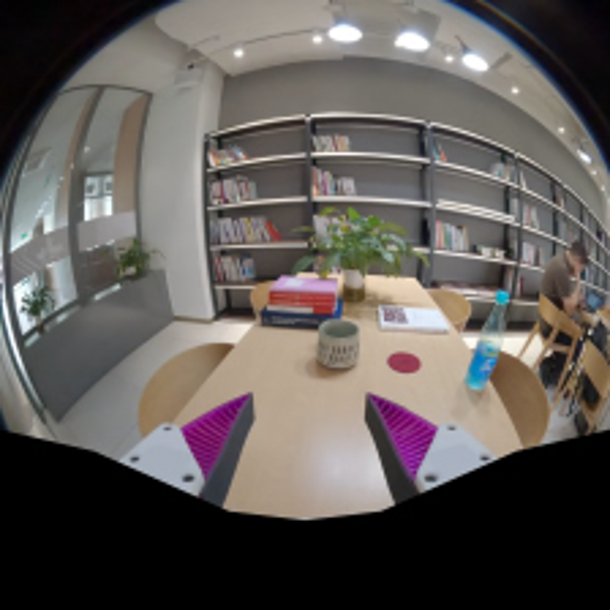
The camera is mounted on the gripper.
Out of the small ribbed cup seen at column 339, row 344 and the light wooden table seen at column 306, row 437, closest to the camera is the light wooden table.
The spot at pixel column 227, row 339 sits 2.24m from the camera.
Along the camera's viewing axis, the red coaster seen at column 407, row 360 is 0.55m out.
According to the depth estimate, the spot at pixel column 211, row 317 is 2.53m from the camera.
